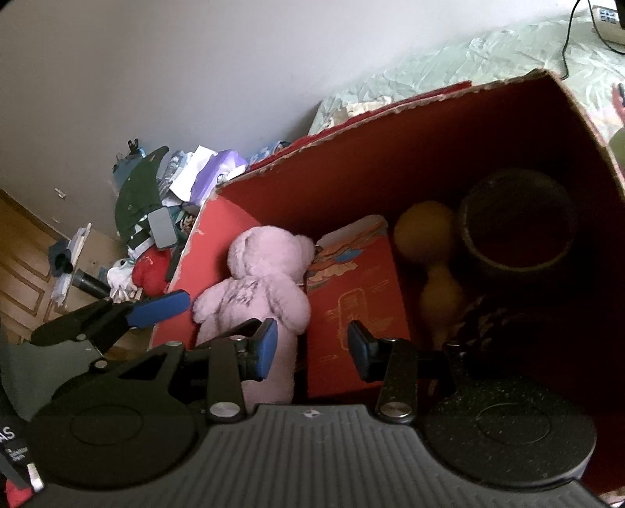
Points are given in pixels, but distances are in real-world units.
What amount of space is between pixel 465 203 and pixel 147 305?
0.230m

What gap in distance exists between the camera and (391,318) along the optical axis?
18.1 centimetres

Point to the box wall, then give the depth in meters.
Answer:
(183, 269), 0.231 meters

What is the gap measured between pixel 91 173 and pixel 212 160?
76.9 centimetres

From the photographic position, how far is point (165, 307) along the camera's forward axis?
194mm

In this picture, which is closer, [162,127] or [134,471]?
[134,471]

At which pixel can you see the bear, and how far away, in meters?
(262, 285), 0.214 meters

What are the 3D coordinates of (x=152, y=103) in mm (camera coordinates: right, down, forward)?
(-426, -400, 614)

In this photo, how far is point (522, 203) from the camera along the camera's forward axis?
0.534 feet

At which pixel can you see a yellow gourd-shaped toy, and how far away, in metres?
(426, 230), 0.192 metres

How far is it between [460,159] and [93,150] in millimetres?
1133

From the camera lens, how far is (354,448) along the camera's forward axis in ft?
0.149

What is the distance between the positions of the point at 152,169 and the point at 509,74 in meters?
0.714

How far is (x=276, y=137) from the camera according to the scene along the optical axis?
681 millimetres

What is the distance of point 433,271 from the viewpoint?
0.191 meters

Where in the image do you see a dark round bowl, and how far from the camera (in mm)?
(515,230), 167 mm

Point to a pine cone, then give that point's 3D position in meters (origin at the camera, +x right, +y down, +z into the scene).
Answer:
(484,324), at (0.094, 0.038, 0.138)

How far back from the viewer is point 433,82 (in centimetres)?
35.9

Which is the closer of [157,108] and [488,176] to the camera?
[488,176]

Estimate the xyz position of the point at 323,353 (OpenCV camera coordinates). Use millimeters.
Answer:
(7, 70, 199)

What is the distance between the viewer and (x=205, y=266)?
24.8 cm

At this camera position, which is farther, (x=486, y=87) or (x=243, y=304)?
(x=243, y=304)

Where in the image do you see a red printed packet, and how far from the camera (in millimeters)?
(351, 297), 211 millimeters
